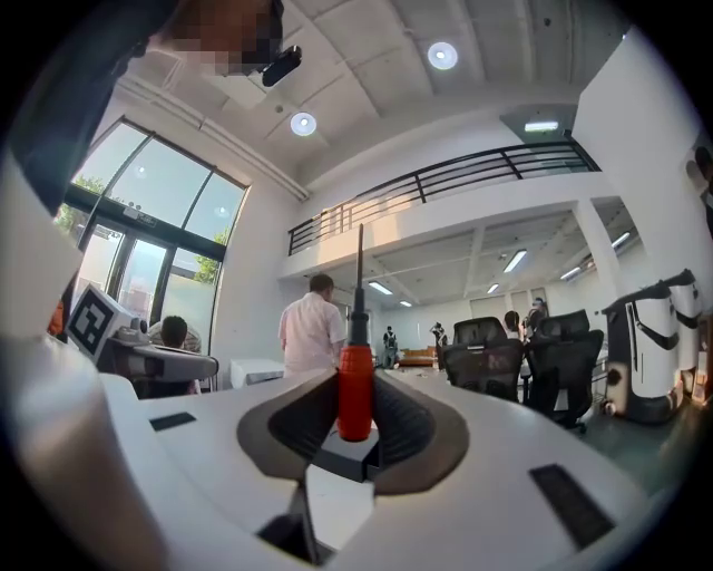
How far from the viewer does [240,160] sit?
2979 millimetres

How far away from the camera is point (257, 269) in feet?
10.513

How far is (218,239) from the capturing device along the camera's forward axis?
280.0 cm

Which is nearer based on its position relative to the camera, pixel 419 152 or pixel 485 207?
pixel 485 207

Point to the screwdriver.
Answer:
(357, 378)

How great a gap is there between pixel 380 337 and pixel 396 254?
4.017 metres

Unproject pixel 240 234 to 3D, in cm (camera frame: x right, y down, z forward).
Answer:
(-242.0, -104.1, 295.3)

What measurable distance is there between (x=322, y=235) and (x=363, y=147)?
2263 mm

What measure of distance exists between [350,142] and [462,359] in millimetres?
4898

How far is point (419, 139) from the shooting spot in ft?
9.059

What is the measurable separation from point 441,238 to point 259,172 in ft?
14.756

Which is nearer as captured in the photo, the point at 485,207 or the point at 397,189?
the point at 485,207

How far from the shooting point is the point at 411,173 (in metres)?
2.578

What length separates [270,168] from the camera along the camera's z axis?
11.564ft

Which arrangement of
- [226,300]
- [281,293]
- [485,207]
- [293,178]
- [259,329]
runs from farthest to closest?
[293,178] > [281,293] > [259,329] > [226,300] > [485,207]

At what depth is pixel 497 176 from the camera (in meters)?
1.824

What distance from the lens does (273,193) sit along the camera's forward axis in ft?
12.265

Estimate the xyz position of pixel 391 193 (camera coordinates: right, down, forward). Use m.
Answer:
(0.602, -1.665, 2.787)
